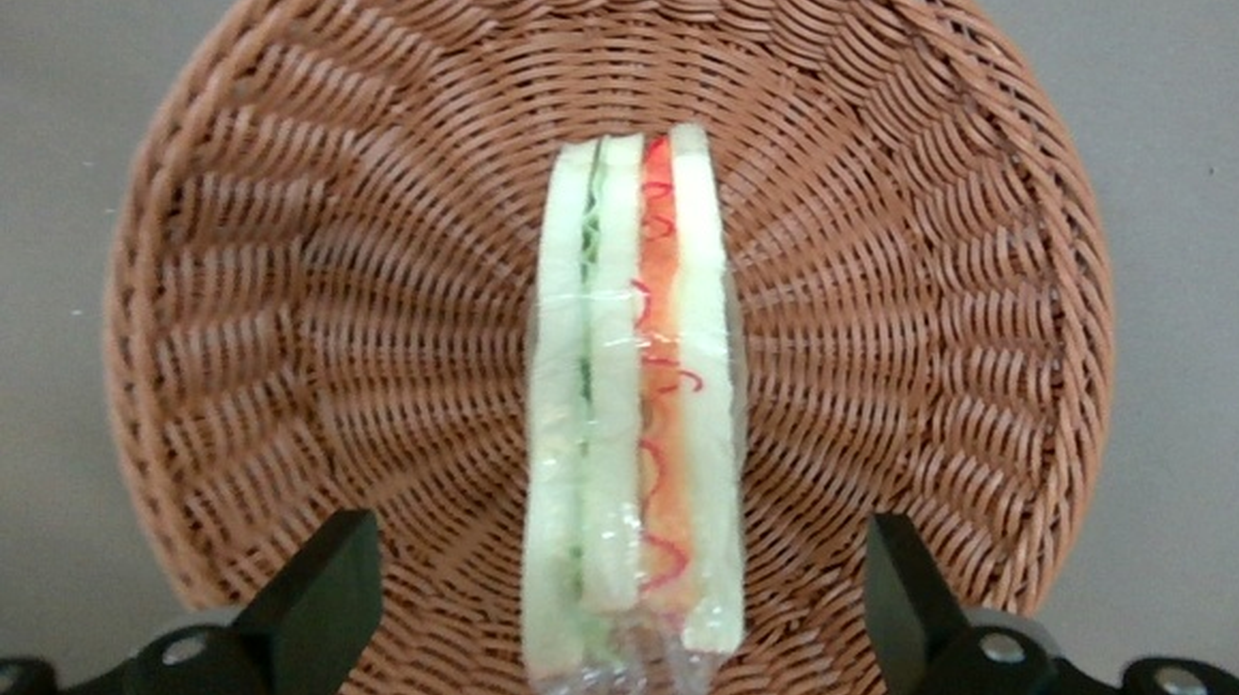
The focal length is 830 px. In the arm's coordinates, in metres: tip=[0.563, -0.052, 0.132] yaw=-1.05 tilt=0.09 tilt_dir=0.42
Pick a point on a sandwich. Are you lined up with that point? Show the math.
Sandwich: pixel (636, 422)
Where the gripper would land: (634, 490)
Error right in the image ≈ 0.000 m
Error up in the image ≈ 0.013 m
Image right, in the arm's axes = (cos(yaw), sin(yaw)) = (cos(-1.05), sin(-1.05)) = (0.498, -0.867)
Image up, in the arm's axes = (-sin(yaw), cos(yaw)) = (0.867, 0.498)
Move = error right × image right + error up × image up = 0.000 × (0.498, -0.867) + 0.013 × (0.867, 0.498) = (0.011, 0.006) m
Goal = tip + move = (0.563, -0.052) + (0.011, 0.006) = (0.574, -0.046) m
Distance to move = √(0.011² + 0.006²) = 0.013 m
Lined up (within 0.02 m)? 0.013 < 0.02, so yes
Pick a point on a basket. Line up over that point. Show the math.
Basket: pixel (324, 274)
Where the gripper would land: (634, 490)
Error right in the image ≈ -0.110 m
Error up in the image ≈ 0.040 m
Image right, in the arm's axes = (cos(yaw), sin(yaw)) = (cos(-1.05), sin(-1.05)) = (0.498, -0.867)
Image up, in the arm's axes = (-sin(yaw), cos(yaw)) = (0.867, 0.498)
Move = error right × image right + error up × image up = -0.110 × (0.498, -0.867) + 0.040 × (0.867, 0.498) = (-0.020, 0.115) m
Goal = tip + move = (0.563, -0.052) + (-0.020, 0.115) = (0.543, 0.063) m
Distance to move = √((-0.020)² + 0.115²) = 0.117 m
Lined up already (within 0.02 m)? 0.117 ≥ 0.02, so no
